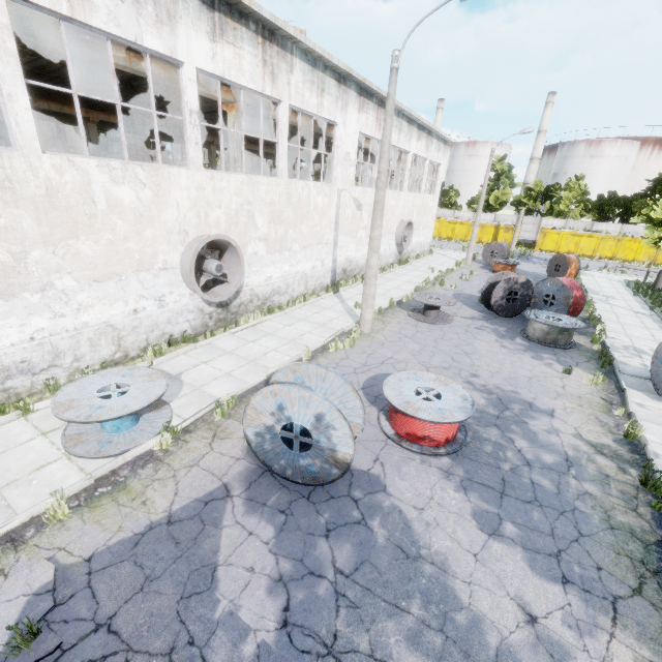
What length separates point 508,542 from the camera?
5.34m

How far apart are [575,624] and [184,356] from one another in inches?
405

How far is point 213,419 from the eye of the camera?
768 centimetres

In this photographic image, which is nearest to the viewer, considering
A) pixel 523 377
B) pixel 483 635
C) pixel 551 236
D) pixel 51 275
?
pixel 483 635

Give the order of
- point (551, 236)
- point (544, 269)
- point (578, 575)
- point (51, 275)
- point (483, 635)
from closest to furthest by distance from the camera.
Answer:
1. point (483, 635)
2. point (578, 575)
3. point (51, 275)
4. point (544, 269)
5. point (551, 236)

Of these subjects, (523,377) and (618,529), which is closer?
(618,529)

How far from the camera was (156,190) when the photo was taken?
9234mm

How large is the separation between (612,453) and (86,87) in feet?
99.7

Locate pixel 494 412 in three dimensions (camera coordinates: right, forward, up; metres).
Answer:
(4.29, 8.66, -2.13)

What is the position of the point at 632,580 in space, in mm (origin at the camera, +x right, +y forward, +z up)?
(4473, 4910, -3706)

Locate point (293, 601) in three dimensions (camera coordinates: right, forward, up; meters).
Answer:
(-0.50, 4.38, -3.58)

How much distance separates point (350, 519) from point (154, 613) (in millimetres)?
2913

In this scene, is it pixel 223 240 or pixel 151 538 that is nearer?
pixel 151 538

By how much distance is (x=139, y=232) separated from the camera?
912cm

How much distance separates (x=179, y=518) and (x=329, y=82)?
54.0 ft

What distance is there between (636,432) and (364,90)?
58.3 feet

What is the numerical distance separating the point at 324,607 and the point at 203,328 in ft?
31.1

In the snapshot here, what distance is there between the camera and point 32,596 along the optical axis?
420 centimetres

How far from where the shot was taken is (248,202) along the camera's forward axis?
12.1m

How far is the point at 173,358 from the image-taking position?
10195 mm

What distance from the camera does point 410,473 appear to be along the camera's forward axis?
655cm

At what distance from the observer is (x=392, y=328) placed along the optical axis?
1371 cm

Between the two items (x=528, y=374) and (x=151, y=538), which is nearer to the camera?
(x=151, y=538)
